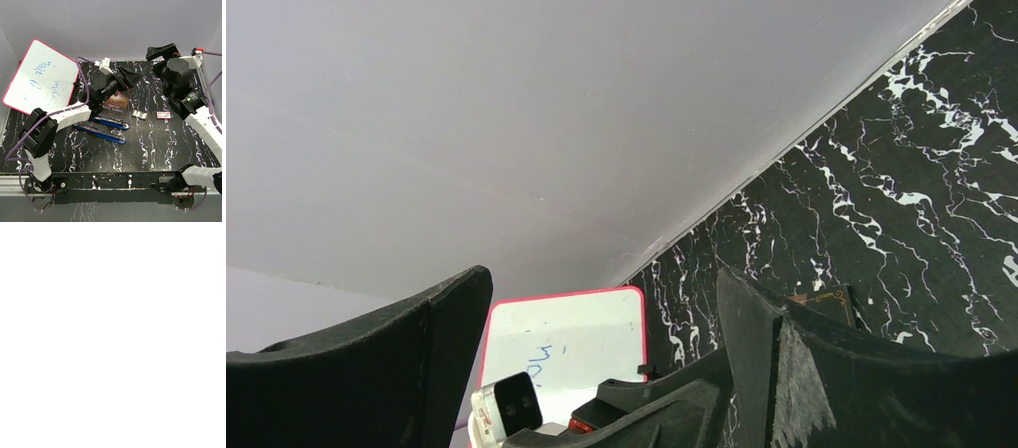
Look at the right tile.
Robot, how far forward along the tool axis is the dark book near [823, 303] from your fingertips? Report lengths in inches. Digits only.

6

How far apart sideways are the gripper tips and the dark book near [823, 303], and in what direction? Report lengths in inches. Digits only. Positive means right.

+10

